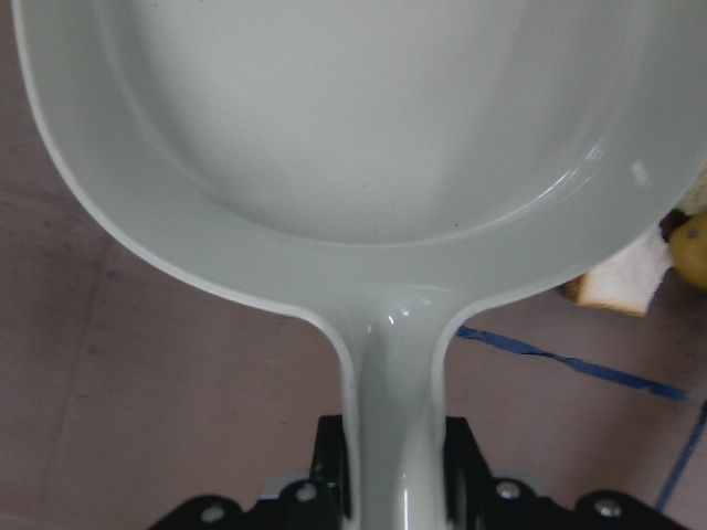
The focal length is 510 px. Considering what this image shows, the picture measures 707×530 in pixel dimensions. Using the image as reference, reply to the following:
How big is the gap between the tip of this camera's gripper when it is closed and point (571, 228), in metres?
0.092

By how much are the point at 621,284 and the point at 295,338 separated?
243 mm

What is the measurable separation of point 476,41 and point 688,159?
0.089 metres

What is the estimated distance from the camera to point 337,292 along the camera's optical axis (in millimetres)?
163

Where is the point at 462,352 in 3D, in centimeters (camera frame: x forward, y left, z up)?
(39.7, -8.2, -6.8)

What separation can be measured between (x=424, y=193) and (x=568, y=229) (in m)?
0.057

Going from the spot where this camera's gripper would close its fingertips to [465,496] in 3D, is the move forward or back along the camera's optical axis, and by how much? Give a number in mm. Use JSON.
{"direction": "back", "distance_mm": 39}

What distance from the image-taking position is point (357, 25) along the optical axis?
0.196 metres

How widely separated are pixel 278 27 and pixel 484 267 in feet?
0.394

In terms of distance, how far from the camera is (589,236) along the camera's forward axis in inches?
6.28

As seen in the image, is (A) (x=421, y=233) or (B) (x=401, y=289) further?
(A) (x=421, y=233)

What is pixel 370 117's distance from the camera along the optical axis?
202 mm

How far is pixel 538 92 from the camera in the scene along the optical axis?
0.643 ft

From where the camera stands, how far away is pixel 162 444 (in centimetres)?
39.4

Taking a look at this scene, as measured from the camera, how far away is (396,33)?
0.645ft

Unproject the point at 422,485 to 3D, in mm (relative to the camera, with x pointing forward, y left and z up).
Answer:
(141, -18, -60)

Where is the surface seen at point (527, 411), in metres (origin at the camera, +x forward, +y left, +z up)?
(0.411, -0.137, -0.117)

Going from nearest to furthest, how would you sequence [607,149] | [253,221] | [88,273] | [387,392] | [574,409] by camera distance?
[387,392], [607,149], [253,221], [88,273], [574,409]

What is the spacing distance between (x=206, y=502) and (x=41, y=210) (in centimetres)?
32.2

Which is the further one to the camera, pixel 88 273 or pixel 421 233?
pixel 88 273

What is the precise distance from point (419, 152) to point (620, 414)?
332 millimetres

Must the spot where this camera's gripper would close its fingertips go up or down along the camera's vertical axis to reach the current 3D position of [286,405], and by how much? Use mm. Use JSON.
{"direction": "down", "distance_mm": 51}

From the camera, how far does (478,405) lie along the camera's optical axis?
40.7 cm

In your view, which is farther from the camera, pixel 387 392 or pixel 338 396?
pixel 338 396

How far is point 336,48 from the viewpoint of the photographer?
198 mm

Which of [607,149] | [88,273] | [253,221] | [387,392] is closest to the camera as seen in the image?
[387,392]

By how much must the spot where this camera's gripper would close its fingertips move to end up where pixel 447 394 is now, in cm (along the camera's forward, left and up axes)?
(24.3, -6.0, -4.4)
